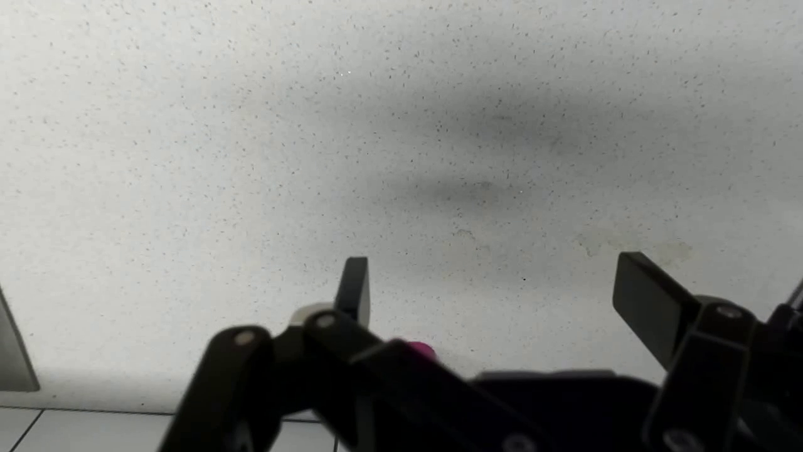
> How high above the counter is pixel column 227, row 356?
35 cm
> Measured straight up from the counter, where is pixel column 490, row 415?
38 cm
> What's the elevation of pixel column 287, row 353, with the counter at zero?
34 cm
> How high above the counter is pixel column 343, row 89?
0 cm
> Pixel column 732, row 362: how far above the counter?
36 cm
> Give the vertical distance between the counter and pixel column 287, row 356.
35 cm
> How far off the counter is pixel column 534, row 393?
37 cm
